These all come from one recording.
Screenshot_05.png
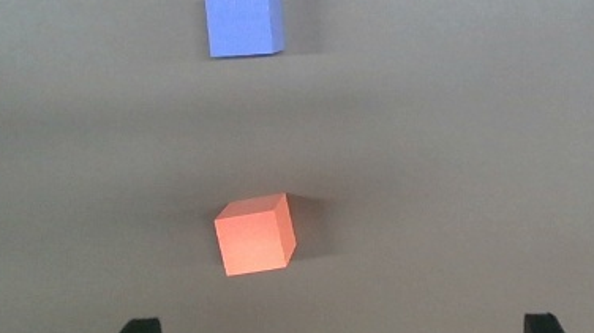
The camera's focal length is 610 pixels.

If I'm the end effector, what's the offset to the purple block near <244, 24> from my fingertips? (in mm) Using the gripper's own axes, the move from the fingertips to the purple block near <244, 24> is 116 millimeters to the left, 86 millimeters up and 421 millimeters forward.
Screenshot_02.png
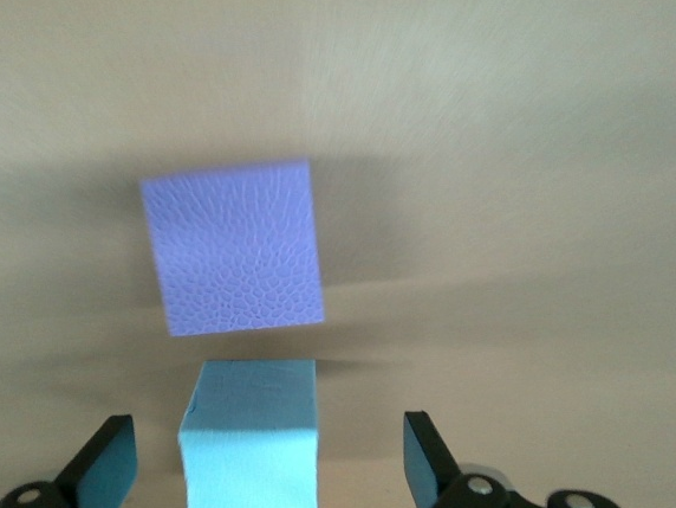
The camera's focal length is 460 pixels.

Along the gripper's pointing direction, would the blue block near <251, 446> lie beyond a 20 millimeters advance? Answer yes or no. no
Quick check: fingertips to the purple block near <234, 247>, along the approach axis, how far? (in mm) For the fingertips to be even with the purple block near <234, 247>, the arm must advance 6 millimeters.
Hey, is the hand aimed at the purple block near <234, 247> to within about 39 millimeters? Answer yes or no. no
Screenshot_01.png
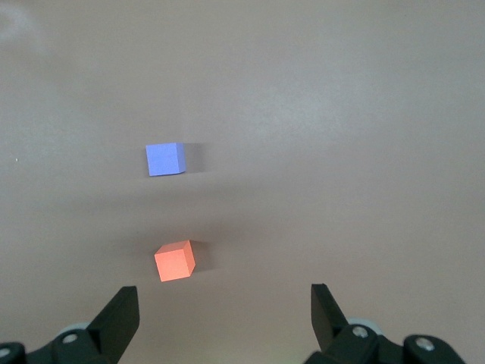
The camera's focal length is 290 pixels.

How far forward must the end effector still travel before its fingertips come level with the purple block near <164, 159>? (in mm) The gripper's remaining advance to be level with the purple block near <164, 159> is 417 millimeters.
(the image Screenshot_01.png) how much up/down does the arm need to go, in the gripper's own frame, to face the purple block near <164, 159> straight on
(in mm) To line the gripper up with the purple block near <164, 159> in its own frame, it must move 58 millimeters up.
